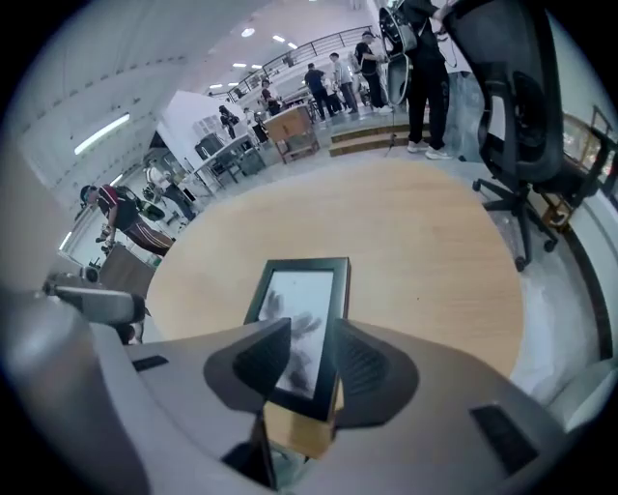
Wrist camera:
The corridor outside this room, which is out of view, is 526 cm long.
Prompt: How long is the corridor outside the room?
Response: The corridor is 526 cm long.

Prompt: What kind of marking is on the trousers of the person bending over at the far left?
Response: Light stripes

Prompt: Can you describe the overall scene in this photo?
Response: A gripper's two dark-tipped jaws reach over a pale wooden tabletop where a dark-framed rectangular item lies. Beyond it is a bright, white indoor workspace with several people standing or working, along with desks, chairs and a raised area with steps.

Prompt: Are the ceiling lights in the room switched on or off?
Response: Switched on

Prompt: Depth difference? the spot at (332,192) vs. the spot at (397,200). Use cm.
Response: ~7.3 centimetres.

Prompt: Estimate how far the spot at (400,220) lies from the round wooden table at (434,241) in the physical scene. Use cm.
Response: ~5.5 centimetres.

